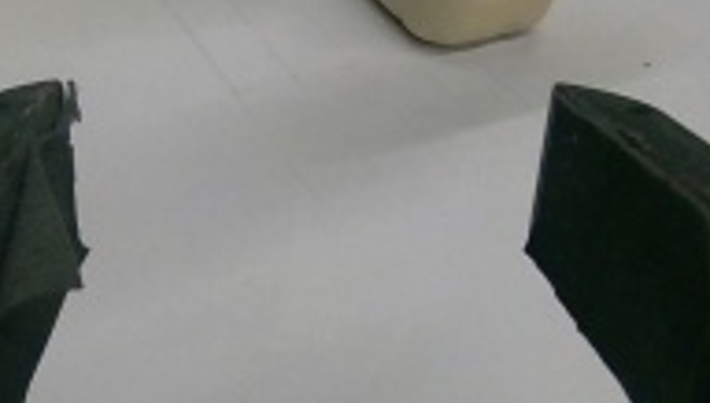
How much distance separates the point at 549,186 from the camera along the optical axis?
11.2 cm

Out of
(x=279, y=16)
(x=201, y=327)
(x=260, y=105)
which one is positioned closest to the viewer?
(x=201, y=327)

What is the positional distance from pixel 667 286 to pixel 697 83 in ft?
1.168

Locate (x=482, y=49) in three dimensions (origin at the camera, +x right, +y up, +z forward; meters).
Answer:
(0.061, 0.074, 0.398)

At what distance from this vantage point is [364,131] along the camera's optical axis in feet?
1.116

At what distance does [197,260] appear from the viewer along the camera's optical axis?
0.905 ft

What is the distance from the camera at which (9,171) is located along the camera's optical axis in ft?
0.282

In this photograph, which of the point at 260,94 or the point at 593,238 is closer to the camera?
the point at 593,238

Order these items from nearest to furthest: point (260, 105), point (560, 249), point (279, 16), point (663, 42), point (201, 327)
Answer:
1. point (560, 249)
2. point (201, 327)
3. point (260, 105)
4. point (279, 16)
5. point (663, 42)

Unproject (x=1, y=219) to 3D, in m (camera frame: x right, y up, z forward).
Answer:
(-0.038, -0.002, 0.083)

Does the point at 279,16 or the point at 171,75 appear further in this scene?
the point at 279,16

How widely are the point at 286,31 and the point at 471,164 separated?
0.362 ft

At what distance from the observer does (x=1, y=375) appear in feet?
0.271

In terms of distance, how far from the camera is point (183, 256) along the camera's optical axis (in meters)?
0.275

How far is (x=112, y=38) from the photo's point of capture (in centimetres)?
34.9

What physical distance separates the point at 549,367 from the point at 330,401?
76 millimetres

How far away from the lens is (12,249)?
0.086 metres

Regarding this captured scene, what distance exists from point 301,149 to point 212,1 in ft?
0.354

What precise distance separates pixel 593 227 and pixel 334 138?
236 mm

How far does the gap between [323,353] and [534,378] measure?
7.0 cm

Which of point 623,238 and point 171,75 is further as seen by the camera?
point 171,75

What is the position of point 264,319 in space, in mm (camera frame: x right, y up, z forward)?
(-31, -39, 265)

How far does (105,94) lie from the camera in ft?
1.065
